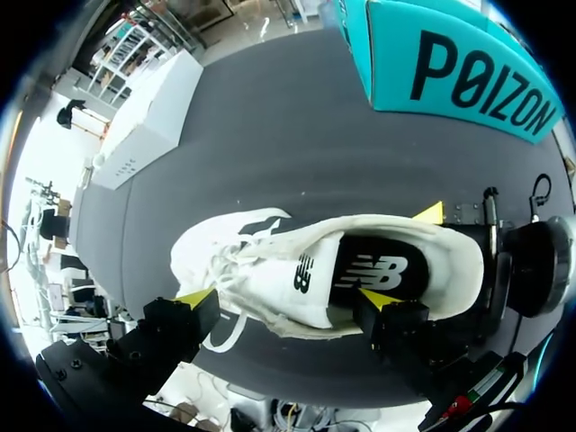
<question>What's the distance to the shoe at <262, 244> from the camera position?</question>
<answer>It's 12.2 cm away.</answer>
<question>Determine whether the black insole at <382, 268> is located at a distance greater than 8 cm from the camera.</question>
<answer>yes</answer>
<question>Estimate how far the black insole at <382, 268> lies from the shoe at <262, 244> in the physical scene.</question>
<answer>That's roughly 9.9 cm.</answer>
<question>Between the point at <351, 70> and the point at <159, 178>, which is nearer the lens?</question>
<answer>The point at <351, 70> is closest.</answer>
<question>From the point at <159, 178>, how far is the point at <143, 300>?</question>
<answer>~25.8 cm</answer>
<question>How much distance lies between the point at <247, 195> and the point at <379, 211>, point to point?</question>
<answer>~15.7 cm</answer>
<question>whether the point at <247, 195> is farther from the viewer than the point at <427, 226></question>
<answer>yes</answer>
<question>How far off is the point at <379, 211> from whoever took this picture?</question>
<answer>Somewhere near 18.4 cm.</answer>
